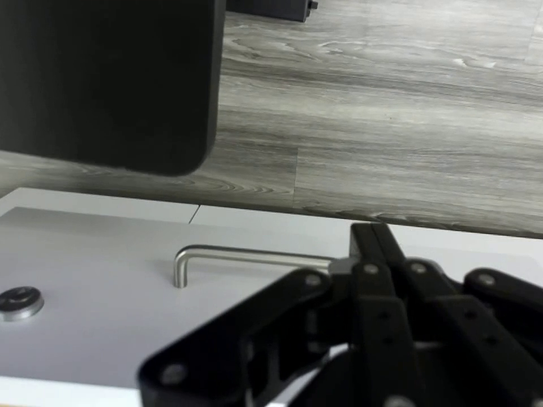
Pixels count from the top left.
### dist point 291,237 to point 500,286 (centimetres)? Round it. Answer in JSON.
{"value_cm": 69}

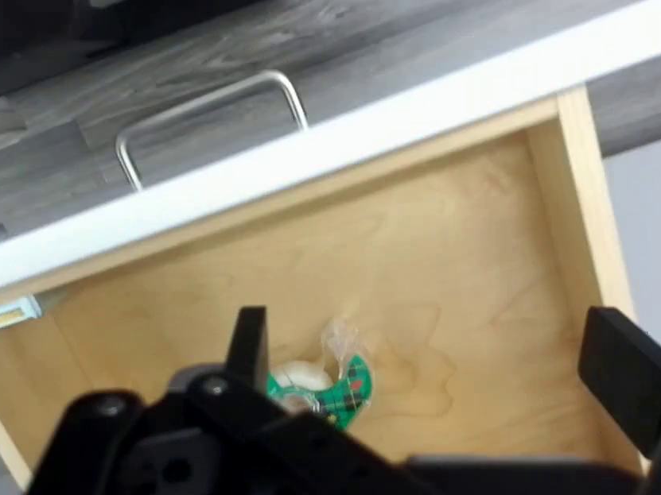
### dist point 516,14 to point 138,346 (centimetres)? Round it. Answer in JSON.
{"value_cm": 83}

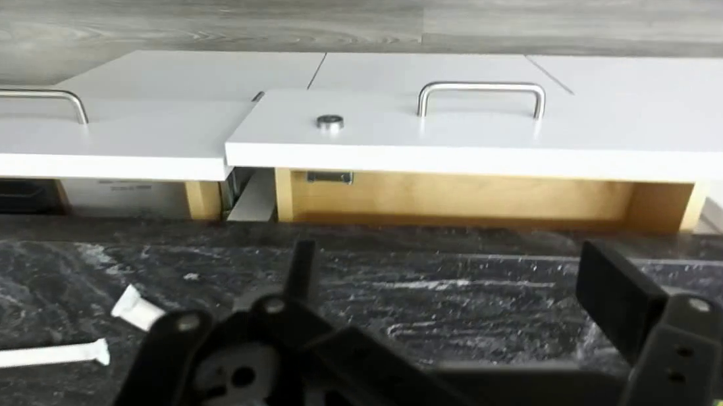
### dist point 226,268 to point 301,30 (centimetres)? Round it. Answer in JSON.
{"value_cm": 85}

